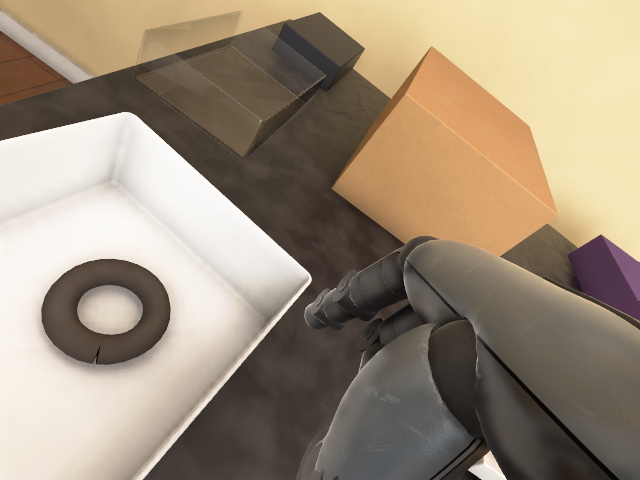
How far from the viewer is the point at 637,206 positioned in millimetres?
1118

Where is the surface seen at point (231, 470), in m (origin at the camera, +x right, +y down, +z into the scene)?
(-0.067, 0.175, 0.291)

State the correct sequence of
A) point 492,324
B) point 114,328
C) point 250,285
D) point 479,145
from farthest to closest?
point 479,145
point 250,285
point 114,328
point 492,324

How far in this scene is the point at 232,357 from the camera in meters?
0.342

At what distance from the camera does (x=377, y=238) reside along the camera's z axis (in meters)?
0.579

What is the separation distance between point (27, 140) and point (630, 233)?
4.794 feet

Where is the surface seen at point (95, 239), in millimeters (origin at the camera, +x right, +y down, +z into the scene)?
(-201, 0, 342)

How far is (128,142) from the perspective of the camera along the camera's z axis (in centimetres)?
35.5

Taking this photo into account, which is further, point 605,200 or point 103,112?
point 605,200

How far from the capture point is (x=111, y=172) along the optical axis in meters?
0.377

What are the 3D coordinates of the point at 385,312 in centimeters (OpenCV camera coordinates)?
(8.4, 9.3, 48.9)

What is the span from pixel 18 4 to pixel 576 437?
1.975 meters

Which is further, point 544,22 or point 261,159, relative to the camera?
point 544,22

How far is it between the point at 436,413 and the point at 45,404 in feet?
0.926

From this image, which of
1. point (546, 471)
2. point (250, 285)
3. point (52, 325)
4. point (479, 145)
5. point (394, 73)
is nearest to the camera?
point (546, 471)

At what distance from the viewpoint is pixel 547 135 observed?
108.9 cm

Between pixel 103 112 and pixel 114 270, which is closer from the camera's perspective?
pixel 114 270

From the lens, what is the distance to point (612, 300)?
0.808 m

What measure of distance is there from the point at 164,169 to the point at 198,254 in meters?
0.089

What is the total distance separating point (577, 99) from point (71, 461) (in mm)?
1255

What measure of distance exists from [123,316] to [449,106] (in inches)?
19.34

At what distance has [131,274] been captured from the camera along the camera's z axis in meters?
0.317

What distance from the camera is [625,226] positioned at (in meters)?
1.159
